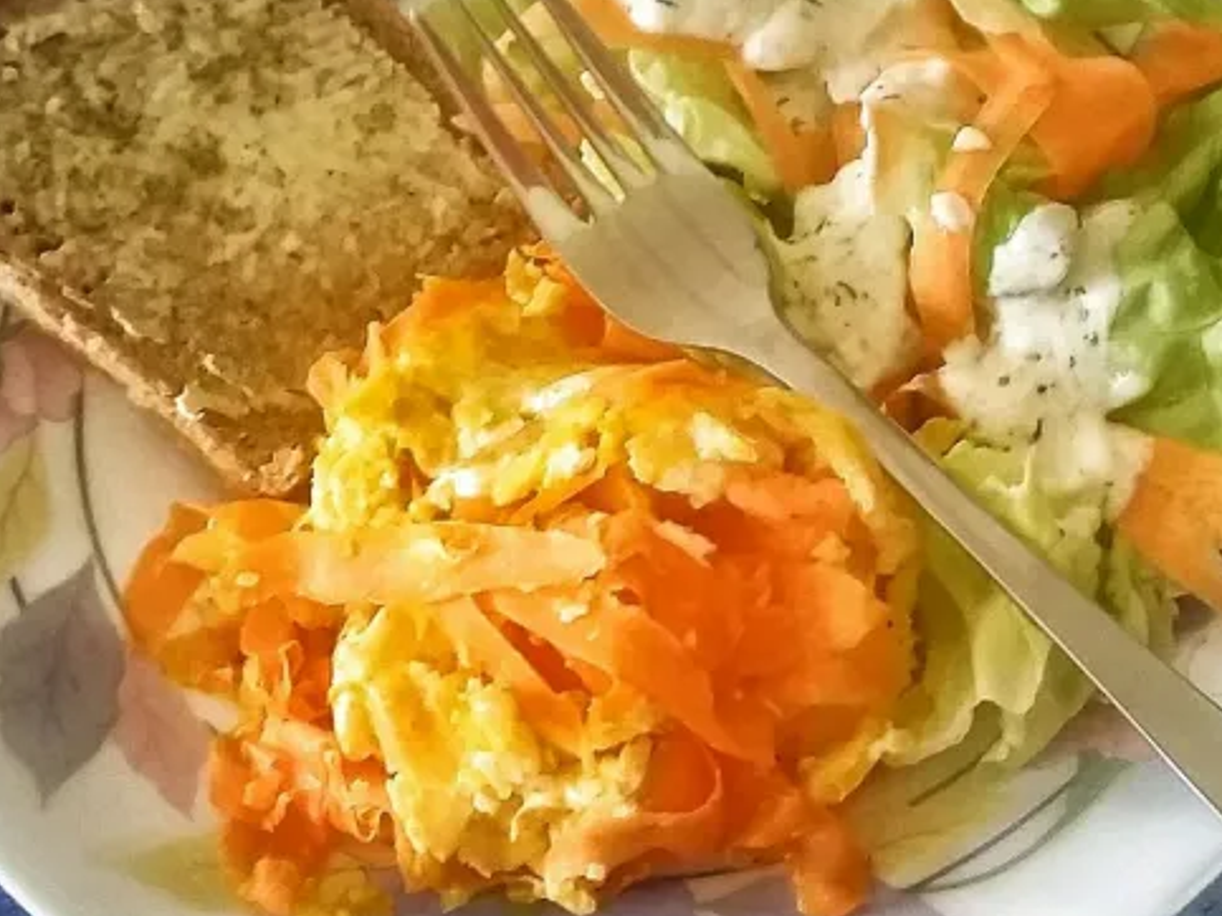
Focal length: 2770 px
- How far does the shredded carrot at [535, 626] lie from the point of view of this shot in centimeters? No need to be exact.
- 35 centimeters
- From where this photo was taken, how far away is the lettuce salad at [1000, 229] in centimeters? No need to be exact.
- 37 centimeters
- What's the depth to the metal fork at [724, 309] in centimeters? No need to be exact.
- 37 centimeters
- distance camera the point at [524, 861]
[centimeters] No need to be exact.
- 35 centimeters
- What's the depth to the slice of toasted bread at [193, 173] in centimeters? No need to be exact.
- 40 centimeters
